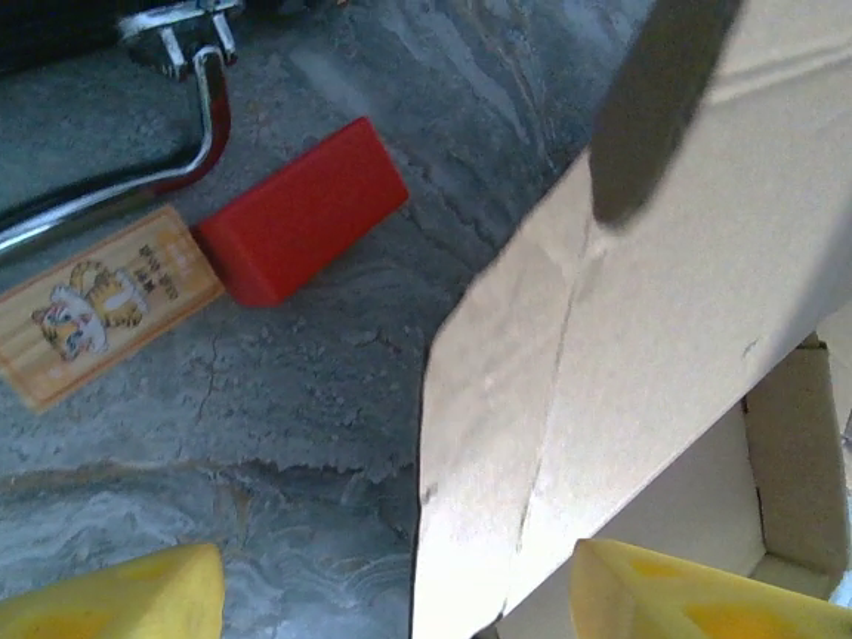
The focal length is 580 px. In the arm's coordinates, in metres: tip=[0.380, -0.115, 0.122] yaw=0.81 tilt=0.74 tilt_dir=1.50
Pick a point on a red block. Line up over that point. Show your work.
Red block: at (275, 237)
Spot straight below the gripper: (195, 467)
Error right in the picture ~ 0.013 m
Error up in the picture ~ 0.068 m
Picture right, in the arm's axes = (cos(yaw), sin(yaw)) = (cos(0.81), sin(0.81)) = (0.689, 0.724)
Picture up, in the arm's axes = (-sin(yaw), cos(yaw)) = (-0.724, 0.689)
Move = error right * picture right + error up * picture up = 0.013 * (0.689, 0.724) + 0.068 * (-0.724, 0.689) = (-0.040, 0.056) m
Target = tip + move = (0.380, -0.115) + (-0.040, 0.056) = (0.340, -0.059) m
Length of the move = sqrt((-0.040)**2 + 0.056**2) = 0.069 m
Lined up before the move (within 0.02 m)? 0.069 >= 0.02, so no
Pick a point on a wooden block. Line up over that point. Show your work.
Wooden block: at (68, 324)
Spot straight below the gripper: (195, 467)
Error right in the picture ~ -0.037 m
Error up in the picture ~ 0.043 m
Picture right, in the arm's axes = (cos(yaw), sin(yaw)) = (cos(0.81), sin(0.81)) = (0.689, 0.724)
Picture up, in the arm's axes = (-sin(yaw), cos(yaw)) = (-0.724, 0.689)
Move = error right * picture right + error up * picture up = -0.037 * (0.689, 0.724) + 0.043 * (-0.724, 0.689) = (-0.057, 0.003) m
Target = tip + move = (0.380, -0.115) + (-0.057, 0.003) = (0.323, -0.112) m
Length of the move = sqrt((-0.057)**2 + 0.003**2) = 0.057 m
Lined up before the move (within 0.02 m)? 0.057 >= 0.02, so no
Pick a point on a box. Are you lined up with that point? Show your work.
Box: at (771, 454)
Spot straight below the gripper: (195, 467)
Error right in the picture ~ 0.374 m
Error up in the picture ~ -0.032 m (as if seen from straight overhead; perspective puts the point's pixel above the landing spot)
Picture right, in the arm's axes = (cos(yaw), sin(yaw)) = (cos(0.81), sin(0.81)) = (0.689, 0.724)
Picture up, in the arm's axes = (-sin(yaw), cos(yaw)) = (-0.724, 0.689)
Move = error right * picture right + error up * picture up = 0.374 * (0.689, 0.724) + (-0.032) * (-0.724, 0.689) = (0.281, 0.249) m
Target = tip + move = (0.380, -0.115) + (0.281, 0.249) = (0.661, 0.134) m
Length of the move = sqrt(0.281**2 + 0.249**2) = 0.375 m
Lined up (within 0.02 m)? 0.375 >= 0.02, so no
